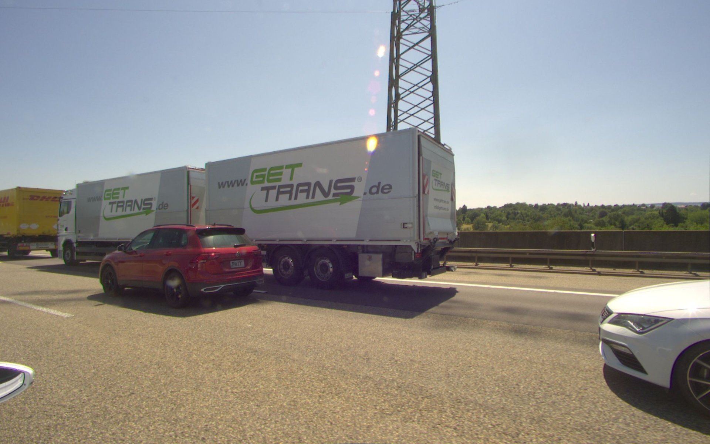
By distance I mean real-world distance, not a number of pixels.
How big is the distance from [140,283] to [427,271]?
6.40m

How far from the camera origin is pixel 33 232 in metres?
21.4

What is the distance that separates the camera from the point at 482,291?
916 cm

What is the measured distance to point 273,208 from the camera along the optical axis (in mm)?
10215

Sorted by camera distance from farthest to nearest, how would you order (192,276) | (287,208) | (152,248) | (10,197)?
(10,197)
(287,208)
(152,248)
(192,276)

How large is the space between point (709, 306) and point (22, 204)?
94.2 ft

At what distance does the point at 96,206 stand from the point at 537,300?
1708 cm

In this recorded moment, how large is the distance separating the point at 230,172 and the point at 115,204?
703cm

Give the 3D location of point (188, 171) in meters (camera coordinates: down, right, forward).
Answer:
(-1.89, -5.71, 12.38)

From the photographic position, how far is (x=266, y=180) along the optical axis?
407 inches

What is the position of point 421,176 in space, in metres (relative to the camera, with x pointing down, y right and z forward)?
(-1.12, 1.46, 8.01)

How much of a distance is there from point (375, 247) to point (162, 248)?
4.79 m

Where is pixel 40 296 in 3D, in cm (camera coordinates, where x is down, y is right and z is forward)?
(152, -731, 843)

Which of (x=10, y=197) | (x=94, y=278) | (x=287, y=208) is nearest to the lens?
(x=287, y=208)

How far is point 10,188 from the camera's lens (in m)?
21.7

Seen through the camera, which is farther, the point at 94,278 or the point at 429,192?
the point at 94,278

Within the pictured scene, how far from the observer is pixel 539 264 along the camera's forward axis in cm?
1453

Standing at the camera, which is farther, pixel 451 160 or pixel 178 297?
pixel 451 160

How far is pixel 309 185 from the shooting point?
31.4ft

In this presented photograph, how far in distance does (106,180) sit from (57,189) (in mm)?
10758

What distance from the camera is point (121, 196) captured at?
14.6m

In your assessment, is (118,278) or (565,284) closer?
(118,278)

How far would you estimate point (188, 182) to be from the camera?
12.4 metres
